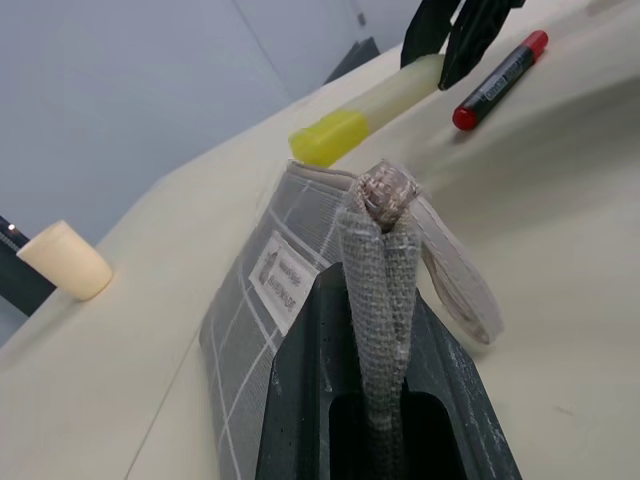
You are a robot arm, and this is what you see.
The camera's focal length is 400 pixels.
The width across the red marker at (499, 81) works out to 2 centimeters.
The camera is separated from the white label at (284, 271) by 16 centimeters.
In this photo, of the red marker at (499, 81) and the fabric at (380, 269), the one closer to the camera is the fabric.
